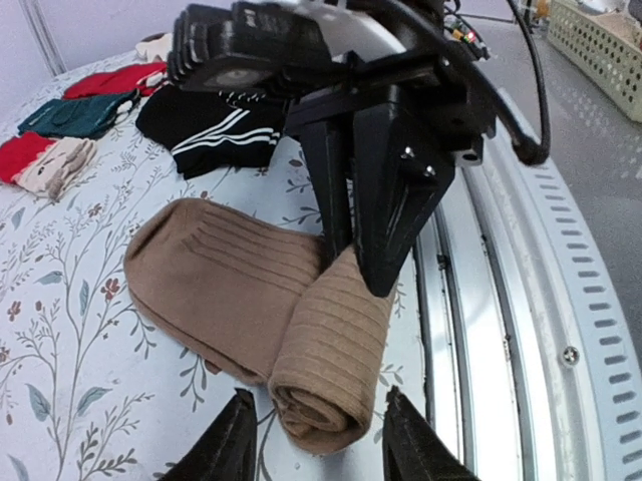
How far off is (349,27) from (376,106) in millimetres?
34

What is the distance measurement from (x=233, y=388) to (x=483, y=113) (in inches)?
6.74

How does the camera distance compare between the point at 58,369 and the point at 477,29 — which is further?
the point at 477,29

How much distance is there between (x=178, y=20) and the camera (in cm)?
9.0

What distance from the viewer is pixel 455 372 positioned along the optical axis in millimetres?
143

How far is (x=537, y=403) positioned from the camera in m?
0.125

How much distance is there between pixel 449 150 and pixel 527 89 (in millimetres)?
257

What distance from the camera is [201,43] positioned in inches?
3.32

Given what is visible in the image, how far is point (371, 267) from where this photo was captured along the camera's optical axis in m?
0.141

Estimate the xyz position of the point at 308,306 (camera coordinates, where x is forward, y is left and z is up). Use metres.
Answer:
(0.132, 0.004, -0.028)

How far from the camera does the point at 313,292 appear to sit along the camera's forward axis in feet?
0.450

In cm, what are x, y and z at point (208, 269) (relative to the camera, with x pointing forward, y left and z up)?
(17.5, 5.8, -1.8)

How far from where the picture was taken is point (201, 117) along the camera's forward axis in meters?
0.296

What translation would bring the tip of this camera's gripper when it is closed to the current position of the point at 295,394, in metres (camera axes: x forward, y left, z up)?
(0.016, 0.008, -0.003)

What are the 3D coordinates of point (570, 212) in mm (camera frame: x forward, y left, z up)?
(194, -176, 16)

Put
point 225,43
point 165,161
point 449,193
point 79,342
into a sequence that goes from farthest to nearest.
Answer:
point 165,161 > point 449,193 > point 79,342 > point 225,43

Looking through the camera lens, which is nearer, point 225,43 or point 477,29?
point 225,43

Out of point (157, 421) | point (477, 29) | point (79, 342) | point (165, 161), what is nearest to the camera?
point (157, 421)

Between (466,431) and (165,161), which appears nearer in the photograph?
(466,431)

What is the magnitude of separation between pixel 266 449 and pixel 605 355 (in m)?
0.178

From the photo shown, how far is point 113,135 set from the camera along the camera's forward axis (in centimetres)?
31.3

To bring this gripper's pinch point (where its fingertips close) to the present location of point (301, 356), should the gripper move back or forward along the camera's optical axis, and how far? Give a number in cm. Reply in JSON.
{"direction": "forward", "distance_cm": 2.2}

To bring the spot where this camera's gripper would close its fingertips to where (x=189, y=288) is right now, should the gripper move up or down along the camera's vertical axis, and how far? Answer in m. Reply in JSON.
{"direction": "up", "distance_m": 0.024}

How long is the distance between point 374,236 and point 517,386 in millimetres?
101

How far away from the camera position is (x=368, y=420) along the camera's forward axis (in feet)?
0.354

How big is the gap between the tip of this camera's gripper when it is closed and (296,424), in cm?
3.4

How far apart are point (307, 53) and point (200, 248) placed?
12.2 centimetres
